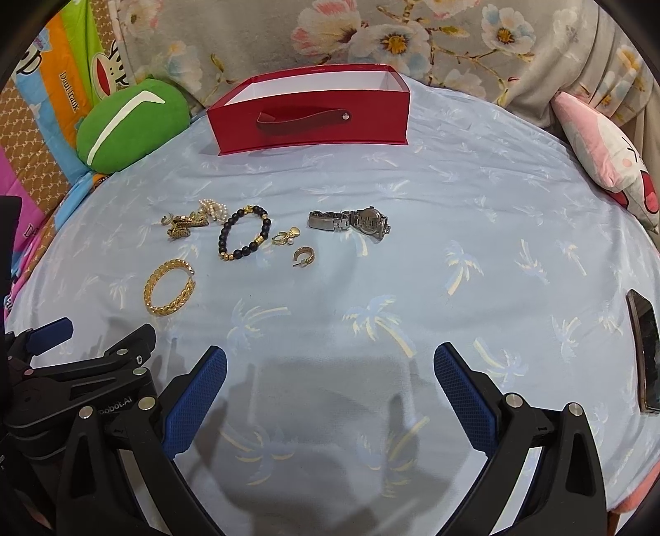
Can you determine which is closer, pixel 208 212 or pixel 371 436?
pixel 371 436

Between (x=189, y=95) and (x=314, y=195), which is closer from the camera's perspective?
(x=314, y=195)

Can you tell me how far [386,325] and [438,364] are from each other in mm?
64

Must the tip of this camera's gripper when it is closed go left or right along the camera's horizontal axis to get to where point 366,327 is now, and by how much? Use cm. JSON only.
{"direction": "right", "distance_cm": 2.3}

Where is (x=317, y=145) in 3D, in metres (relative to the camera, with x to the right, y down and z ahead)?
(-0.022, -0.208, 0.366)

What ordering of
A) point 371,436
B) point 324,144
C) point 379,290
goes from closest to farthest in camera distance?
1. point 371,436
2. point 379,290
3. point 324,144

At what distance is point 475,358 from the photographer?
5.88 inches

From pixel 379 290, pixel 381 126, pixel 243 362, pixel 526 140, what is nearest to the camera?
pixel 243 362

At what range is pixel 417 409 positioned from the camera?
0.133m

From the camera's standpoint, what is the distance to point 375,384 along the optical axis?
146 mm

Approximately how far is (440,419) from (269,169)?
0.340 meters

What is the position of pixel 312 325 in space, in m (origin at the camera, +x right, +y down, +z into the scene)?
(-0.013, 0.033, 0.175)

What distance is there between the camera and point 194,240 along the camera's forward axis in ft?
0.794

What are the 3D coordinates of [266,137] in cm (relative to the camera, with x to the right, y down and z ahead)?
(-10.6, -22.8, 36.4)

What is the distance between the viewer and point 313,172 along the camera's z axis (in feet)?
1.007

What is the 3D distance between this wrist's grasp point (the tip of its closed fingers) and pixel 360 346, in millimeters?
39

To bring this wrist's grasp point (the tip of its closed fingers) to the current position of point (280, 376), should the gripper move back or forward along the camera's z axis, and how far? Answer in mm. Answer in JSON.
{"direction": "forward", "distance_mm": 23}

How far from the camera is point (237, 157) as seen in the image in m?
0.366

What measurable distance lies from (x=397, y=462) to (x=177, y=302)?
20.3 centimetres

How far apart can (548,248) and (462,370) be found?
0.237 m

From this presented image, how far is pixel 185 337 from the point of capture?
173 mm

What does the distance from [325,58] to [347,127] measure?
14.59 inches

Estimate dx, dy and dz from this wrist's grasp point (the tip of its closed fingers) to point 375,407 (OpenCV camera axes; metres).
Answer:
(0.025, 0.041, 0.008)

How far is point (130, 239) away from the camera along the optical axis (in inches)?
10.24

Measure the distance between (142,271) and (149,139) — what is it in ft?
1.692

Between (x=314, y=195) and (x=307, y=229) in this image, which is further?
(x=314, y=195)

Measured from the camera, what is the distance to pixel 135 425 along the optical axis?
0.162 feet
